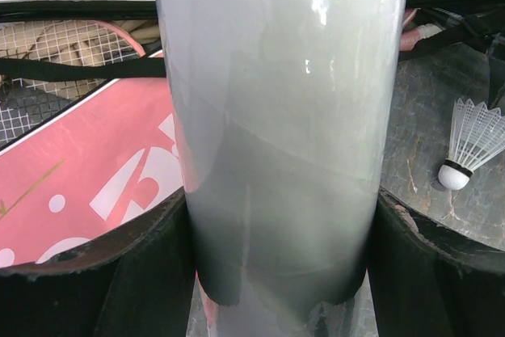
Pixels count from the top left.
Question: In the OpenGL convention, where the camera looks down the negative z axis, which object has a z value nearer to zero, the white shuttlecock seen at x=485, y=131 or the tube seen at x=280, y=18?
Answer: The tube

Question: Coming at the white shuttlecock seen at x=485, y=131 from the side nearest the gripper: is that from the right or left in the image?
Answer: Left

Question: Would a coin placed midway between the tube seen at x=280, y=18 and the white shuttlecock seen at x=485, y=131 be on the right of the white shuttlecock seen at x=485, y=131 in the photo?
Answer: No

